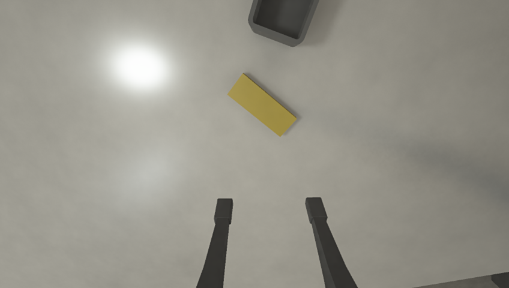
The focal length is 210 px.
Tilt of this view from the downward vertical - 22 degrees
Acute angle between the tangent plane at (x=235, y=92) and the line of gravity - 90 degrees
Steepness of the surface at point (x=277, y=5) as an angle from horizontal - 0 degrees
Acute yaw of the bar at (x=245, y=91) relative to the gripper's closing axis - 40 degrees
